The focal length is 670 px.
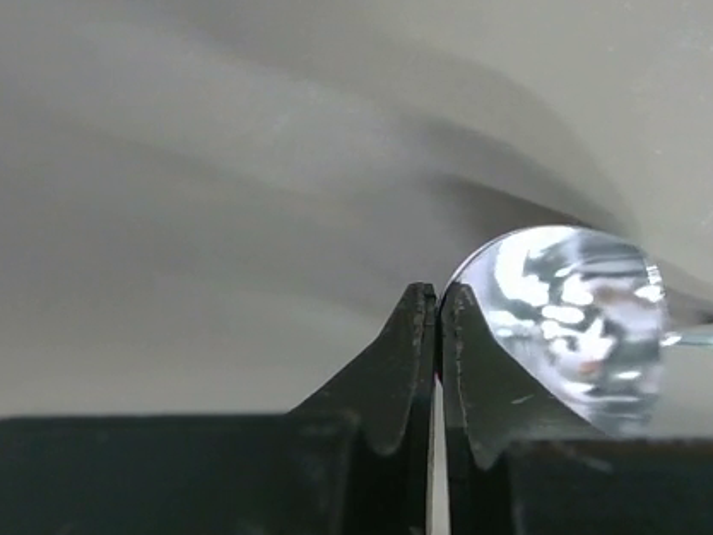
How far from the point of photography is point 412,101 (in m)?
0.172

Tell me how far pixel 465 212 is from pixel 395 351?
0.346 ft

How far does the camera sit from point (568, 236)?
20.2 centimetres

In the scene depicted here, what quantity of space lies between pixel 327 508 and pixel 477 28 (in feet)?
0.484

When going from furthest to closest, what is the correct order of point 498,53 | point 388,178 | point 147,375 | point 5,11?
1. point 147,375
2. point 388,178
3. point 498,53
4. point 5,11

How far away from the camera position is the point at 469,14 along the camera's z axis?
0.517ft

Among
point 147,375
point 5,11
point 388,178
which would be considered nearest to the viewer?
point 5,11

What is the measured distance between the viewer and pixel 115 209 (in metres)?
0.182

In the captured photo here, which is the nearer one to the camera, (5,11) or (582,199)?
(5,11)

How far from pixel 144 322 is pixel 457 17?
0.421 ft

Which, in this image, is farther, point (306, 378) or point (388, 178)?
point (306, 378)

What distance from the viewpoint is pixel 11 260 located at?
18.9 centimetres

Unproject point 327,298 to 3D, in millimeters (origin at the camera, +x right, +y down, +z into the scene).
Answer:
(-9, 10, 217)

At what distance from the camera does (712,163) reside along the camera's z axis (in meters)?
0.203

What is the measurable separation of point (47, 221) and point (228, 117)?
56mm

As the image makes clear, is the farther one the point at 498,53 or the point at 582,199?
the point at 582,199

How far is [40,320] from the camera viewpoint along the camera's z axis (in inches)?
8.06

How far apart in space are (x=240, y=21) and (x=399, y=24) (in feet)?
0.121

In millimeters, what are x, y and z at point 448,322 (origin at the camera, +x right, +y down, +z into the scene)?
(16, 10, 118)

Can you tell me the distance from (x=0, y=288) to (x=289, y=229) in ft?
0.259

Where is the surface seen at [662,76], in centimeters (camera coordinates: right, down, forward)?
(8.7, -5.4, 17.7)

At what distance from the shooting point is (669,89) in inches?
7.11

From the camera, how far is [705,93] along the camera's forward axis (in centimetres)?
18.3
